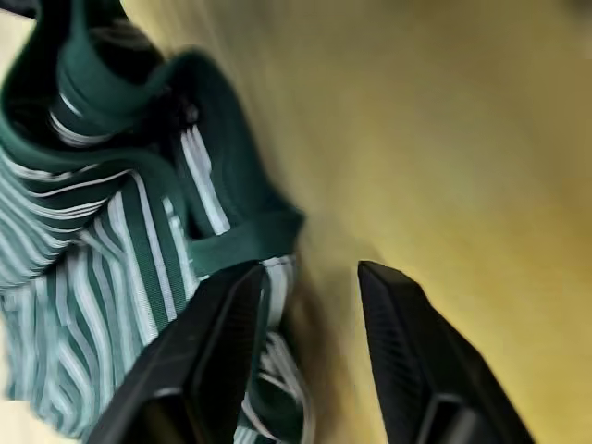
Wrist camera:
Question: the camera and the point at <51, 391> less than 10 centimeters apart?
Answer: no

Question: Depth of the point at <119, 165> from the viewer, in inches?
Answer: 5.2 inches

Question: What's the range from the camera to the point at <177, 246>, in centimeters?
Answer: 14.1 centimeters

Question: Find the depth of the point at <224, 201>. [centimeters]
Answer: 12.2 centimeters

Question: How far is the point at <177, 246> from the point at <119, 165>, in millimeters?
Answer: 46 millimeters

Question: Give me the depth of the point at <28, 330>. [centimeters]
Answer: 20.3 centimeters

